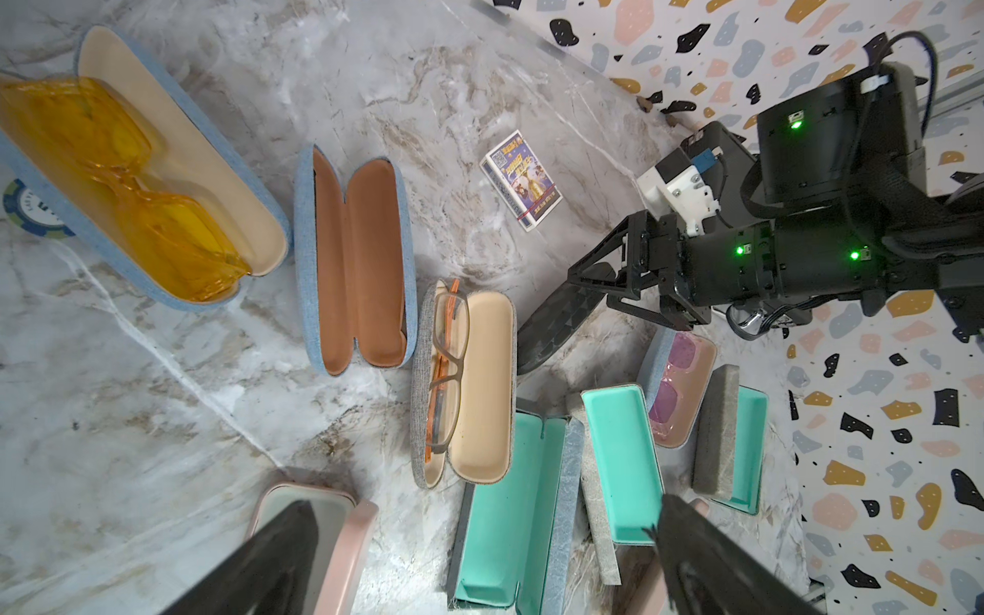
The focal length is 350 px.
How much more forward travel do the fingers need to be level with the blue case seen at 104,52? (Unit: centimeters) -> about 19.4cm
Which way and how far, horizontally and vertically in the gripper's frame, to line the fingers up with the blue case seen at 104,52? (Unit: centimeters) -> left: 23.1cm; up: 12.9cm
